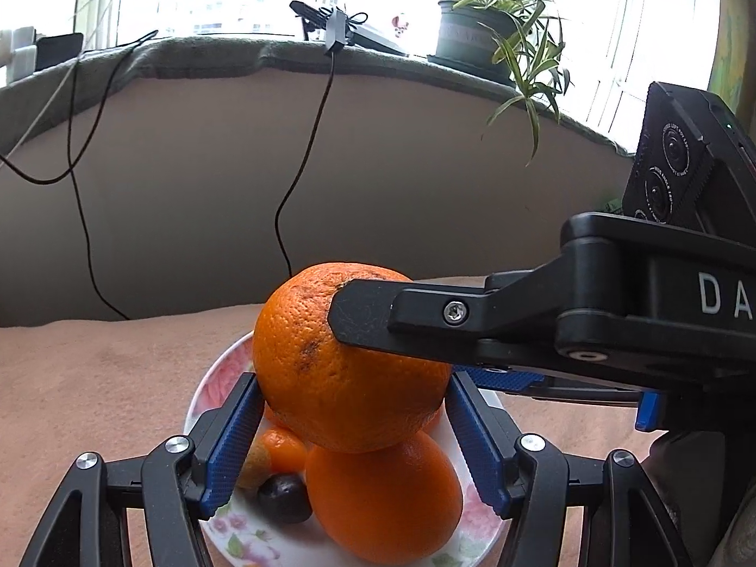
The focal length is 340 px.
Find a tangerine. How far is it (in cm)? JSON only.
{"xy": [344, 398], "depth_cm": 9.2}
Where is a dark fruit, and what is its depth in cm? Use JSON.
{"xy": [284, 501], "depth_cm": 12.8}
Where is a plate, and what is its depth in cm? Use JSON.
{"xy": [296, 562], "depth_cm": 11.2}
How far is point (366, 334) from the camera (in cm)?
8.4
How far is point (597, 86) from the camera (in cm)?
122.3
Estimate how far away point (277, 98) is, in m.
0.278
